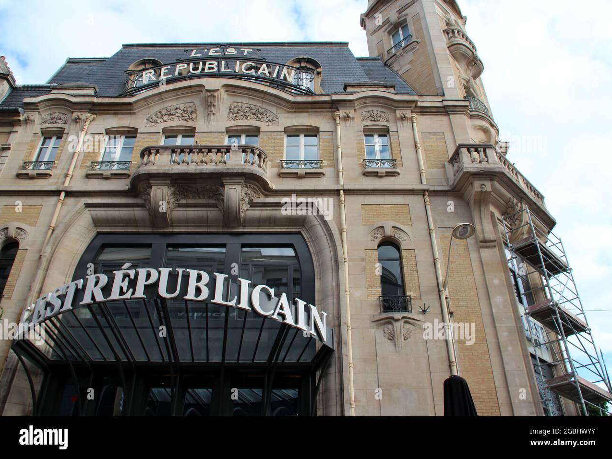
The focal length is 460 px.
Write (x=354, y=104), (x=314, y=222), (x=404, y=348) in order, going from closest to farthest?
(x=404, y=348)
(x=314, y=222)
(x=354, y=104)

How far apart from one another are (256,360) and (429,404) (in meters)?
4.84

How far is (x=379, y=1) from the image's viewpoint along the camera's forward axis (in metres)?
25.9

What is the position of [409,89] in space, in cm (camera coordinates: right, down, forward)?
(470, -639, 2082)

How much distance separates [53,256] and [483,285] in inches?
532

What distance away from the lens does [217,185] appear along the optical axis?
49.9 ft

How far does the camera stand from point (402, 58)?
22644mm

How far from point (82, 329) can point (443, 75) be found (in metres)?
17.2

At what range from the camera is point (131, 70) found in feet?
67.6

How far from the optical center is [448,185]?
52.2ft

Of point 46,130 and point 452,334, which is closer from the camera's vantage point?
point 452,334

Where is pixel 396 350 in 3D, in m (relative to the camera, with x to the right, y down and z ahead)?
(2.52, 3.37, 12.73)

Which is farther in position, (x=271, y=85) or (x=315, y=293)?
(x=271, y=85)

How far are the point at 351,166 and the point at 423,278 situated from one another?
492cm

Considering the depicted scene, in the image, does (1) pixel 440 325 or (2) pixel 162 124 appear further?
(2) pixel 162 124

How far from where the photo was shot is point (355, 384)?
40.0ft

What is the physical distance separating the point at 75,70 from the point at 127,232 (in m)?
11.9

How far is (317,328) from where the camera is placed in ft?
37.0

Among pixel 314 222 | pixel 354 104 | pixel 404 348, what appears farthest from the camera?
pixel 354 104

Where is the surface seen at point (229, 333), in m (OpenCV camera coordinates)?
(-2.25, 3.08, 13.51)

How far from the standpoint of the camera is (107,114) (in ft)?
60.6

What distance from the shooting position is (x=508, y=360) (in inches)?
493

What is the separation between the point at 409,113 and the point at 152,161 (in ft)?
32.2
